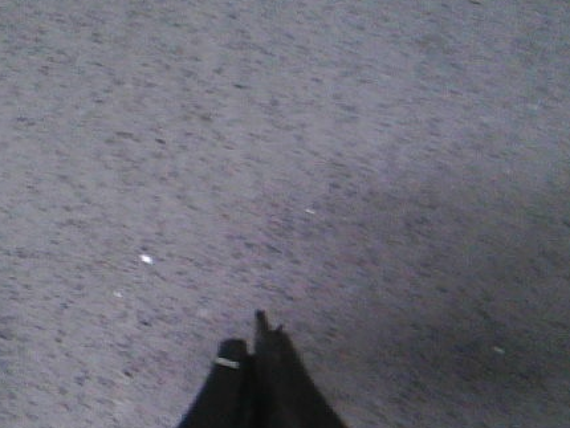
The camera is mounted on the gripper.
The depth at the surface at (x=442, y=49) is 13.6 in.
Seen from the camera, the surface at (x=268, y=322) lies at a depth of 12.1 in.
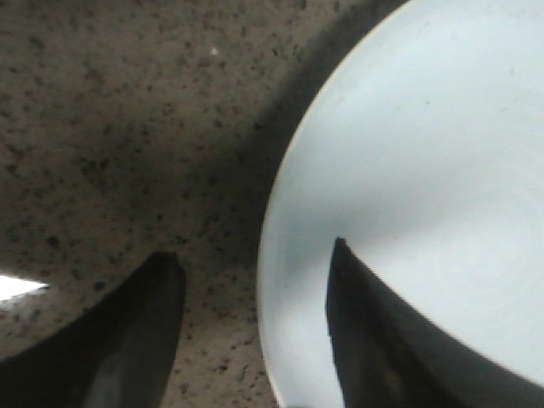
The depth at the surface at (x=70, y=350) is 3.1 in.
Seen from the camera, the surface at (x=8, y=317) lies at a depth of 5.2 in.
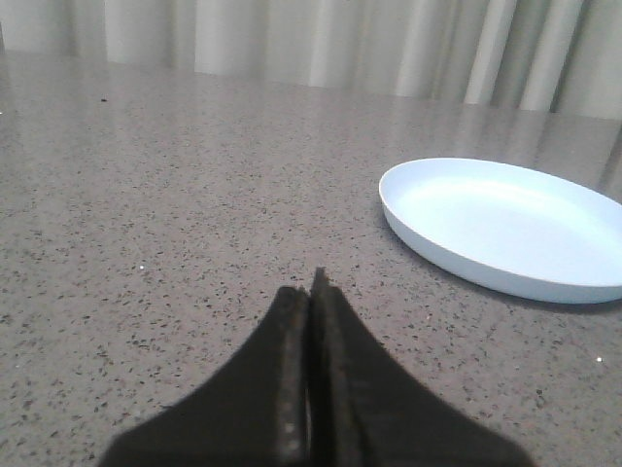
The depth at the surface at (x=11, y=418) is 6.6 in.
Seen from the camera, the surface at (x=362, y=186) lies at a depth of 15.5 in.
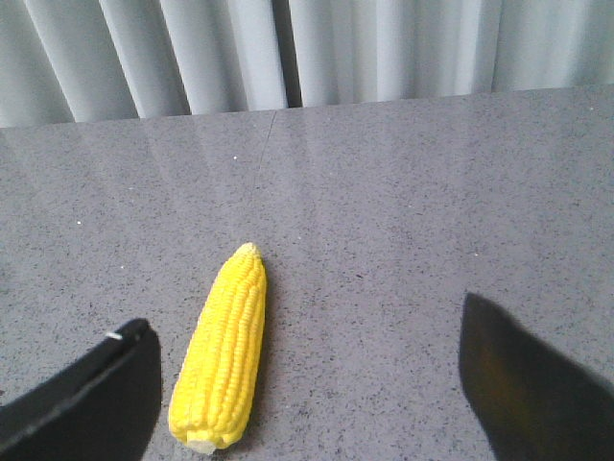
The depth at the surface at (x=175, y=76) is 29.0 in.
Seen from the camera, the surface at (x=355, y=228) lies at a depth of 18.6 in.
